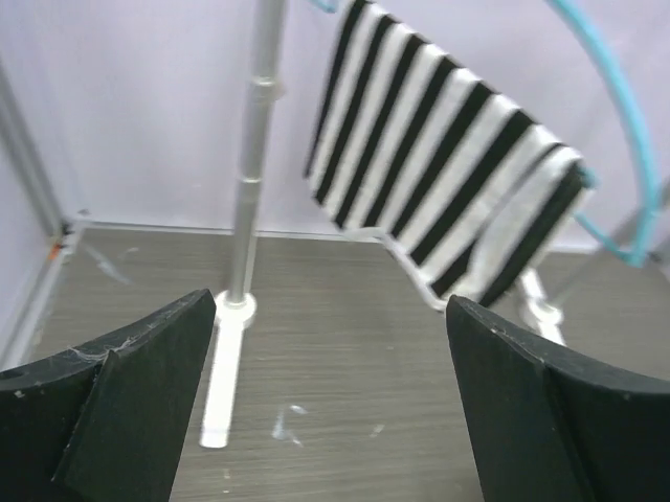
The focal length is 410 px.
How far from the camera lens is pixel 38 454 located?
6.3cm

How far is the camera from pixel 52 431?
0.213 ft

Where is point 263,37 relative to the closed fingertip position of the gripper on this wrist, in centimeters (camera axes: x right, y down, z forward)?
(-5.0, -17.2, 14.4)

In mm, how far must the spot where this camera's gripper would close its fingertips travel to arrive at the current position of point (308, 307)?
469

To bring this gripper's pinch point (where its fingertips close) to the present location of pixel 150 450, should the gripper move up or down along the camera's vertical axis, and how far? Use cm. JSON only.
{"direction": "down", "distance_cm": 3.1}

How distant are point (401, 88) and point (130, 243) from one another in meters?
0.479

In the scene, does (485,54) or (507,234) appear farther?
(485,54)

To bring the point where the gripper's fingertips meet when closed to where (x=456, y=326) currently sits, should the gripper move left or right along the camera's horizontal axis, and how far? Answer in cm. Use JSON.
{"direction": "right", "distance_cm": 4.3}

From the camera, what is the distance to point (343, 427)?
1.660 ft

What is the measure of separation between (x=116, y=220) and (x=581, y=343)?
780mm

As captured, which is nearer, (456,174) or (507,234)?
(507,234)

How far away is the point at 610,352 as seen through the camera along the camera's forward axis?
2.162ft

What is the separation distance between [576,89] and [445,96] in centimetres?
37.3

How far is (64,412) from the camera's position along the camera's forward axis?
68 millimetres

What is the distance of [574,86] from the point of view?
57.6 centimetres

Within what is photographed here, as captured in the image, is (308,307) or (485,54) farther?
(308,307)

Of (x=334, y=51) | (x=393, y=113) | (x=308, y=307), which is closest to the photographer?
(x=393, y=113)

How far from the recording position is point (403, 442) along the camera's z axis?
0.507m

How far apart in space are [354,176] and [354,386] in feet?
0.904

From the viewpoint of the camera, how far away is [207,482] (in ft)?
1.444

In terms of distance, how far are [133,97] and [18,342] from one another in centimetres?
33.7

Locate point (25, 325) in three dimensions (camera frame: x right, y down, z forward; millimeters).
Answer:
(-392, 93, 514)

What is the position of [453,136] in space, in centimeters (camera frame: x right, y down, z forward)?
(9.7, -9.5, 33.4)

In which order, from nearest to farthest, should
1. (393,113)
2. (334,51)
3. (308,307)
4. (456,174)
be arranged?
(456,174) < (393,113) < (334,51) < (308,307)

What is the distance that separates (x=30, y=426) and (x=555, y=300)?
0.708 m

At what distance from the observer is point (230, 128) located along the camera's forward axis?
1.867ft

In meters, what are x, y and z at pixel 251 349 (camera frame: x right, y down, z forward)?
(-0.112, 0.131, 0.552)
